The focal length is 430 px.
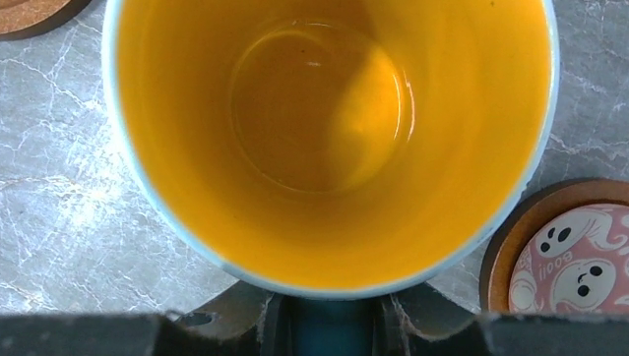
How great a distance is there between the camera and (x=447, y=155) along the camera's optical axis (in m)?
0.12

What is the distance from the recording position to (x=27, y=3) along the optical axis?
18.7 cm

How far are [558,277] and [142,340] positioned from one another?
0.17 metres

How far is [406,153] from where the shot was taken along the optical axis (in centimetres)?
14.5

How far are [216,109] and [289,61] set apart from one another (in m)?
0.04

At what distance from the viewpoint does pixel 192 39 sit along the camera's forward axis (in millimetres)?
103

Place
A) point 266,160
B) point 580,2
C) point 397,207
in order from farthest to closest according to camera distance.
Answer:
point 580,2 → point 266,160 → point 397,207

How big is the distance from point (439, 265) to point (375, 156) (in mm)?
79

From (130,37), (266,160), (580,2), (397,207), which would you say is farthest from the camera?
(580,2)

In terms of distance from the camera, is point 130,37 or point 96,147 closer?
point 130,37

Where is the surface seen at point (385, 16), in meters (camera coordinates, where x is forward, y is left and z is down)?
(0.129, -0.022, -0.049)

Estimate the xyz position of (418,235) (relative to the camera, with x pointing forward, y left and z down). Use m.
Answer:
(0.097, -0.024, 0.013)

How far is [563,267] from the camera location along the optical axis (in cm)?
16.4

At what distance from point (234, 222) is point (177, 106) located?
2.9 cm

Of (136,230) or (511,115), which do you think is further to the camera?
(136,230)

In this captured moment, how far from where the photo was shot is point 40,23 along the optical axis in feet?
0.62

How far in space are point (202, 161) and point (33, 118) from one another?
14.2cm

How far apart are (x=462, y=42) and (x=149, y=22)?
7.1 centimetres

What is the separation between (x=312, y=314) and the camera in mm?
96

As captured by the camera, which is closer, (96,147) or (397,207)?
(397,207)

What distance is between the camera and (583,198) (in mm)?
196

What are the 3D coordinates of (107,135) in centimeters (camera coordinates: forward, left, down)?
(20.3, 9.6, -2.0)

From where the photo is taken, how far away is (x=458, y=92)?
0.11 meters
